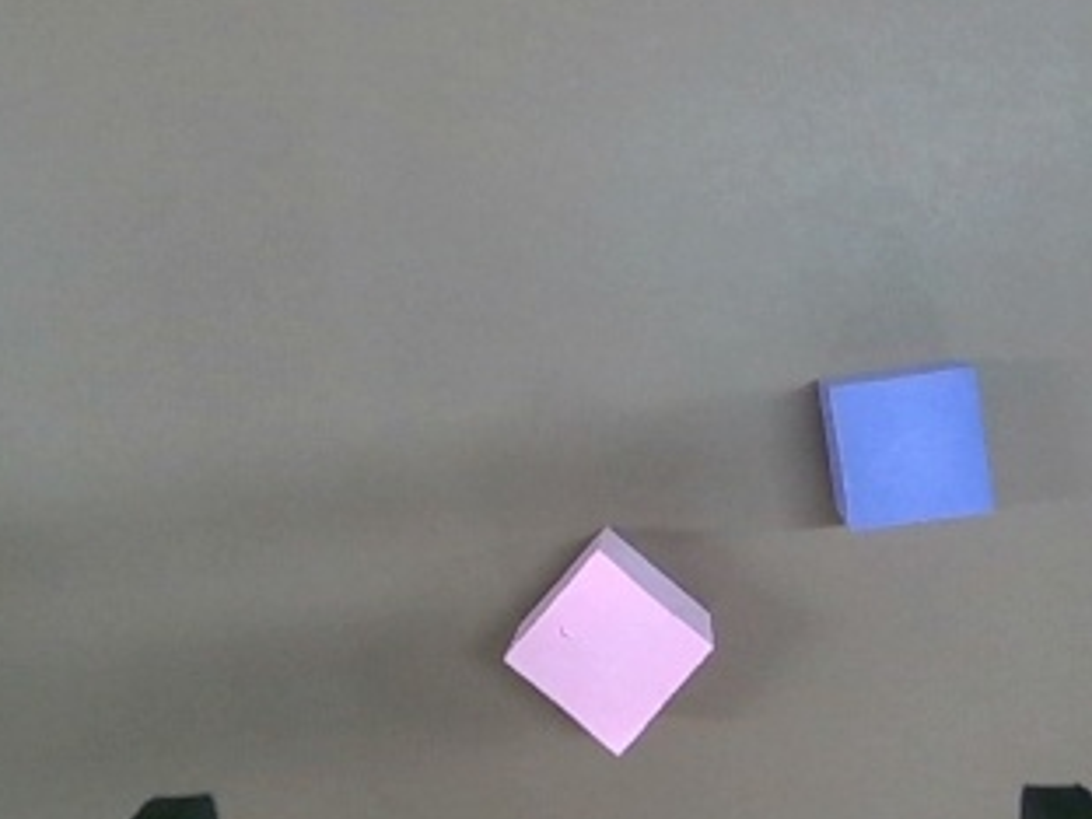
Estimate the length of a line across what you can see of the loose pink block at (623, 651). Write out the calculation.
Actual size ≈ 6.7 cm
Endpoints: (549, 588), (674, 695)
Apparent size = √((674 - 549)² + (695 - 588)²) = 165 px
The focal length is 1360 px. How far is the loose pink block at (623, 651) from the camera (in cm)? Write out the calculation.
Depth = focal length · actual size / apparent size = 1360 · 6.7 / 165 = 55.2 cm
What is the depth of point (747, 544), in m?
0.60
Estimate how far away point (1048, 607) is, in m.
0.61
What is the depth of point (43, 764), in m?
0.60
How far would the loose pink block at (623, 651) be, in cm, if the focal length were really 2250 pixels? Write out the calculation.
Depth = focal length · actual size / apparent size = 2250 · 6.7 / 165 = 91.4 cm
